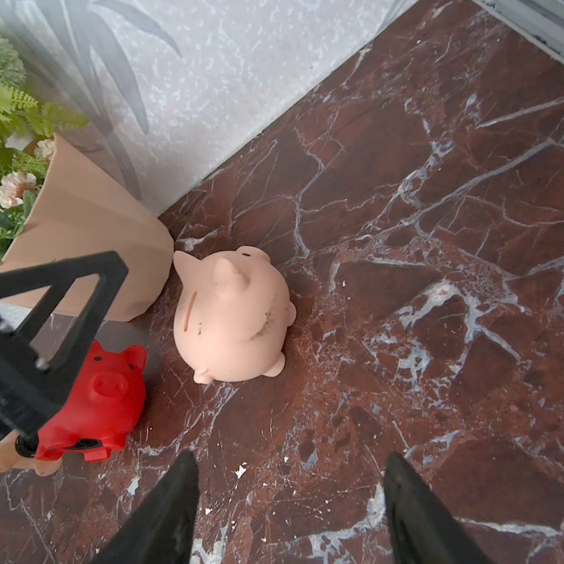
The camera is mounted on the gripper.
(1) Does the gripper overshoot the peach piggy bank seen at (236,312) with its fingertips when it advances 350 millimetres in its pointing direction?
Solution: Yes.
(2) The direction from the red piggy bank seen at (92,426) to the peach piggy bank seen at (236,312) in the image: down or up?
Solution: up
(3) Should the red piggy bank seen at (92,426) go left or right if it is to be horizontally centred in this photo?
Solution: right
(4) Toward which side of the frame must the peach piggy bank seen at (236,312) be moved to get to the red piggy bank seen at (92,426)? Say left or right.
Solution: left
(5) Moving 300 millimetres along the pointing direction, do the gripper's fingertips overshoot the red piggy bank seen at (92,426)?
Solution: Yes.
